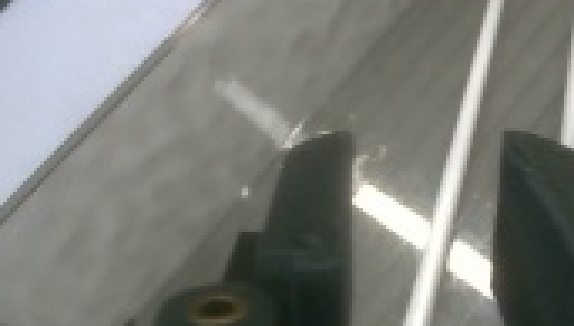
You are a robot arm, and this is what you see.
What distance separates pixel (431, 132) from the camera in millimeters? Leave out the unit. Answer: 247
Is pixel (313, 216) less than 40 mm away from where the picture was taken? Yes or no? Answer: No
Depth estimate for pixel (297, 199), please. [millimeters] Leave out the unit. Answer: 91
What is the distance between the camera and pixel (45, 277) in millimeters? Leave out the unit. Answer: 212
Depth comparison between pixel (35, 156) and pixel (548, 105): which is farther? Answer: pixel (35, 156)
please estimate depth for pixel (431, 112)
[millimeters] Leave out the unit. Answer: 251
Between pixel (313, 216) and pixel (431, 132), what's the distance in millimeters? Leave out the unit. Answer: 168
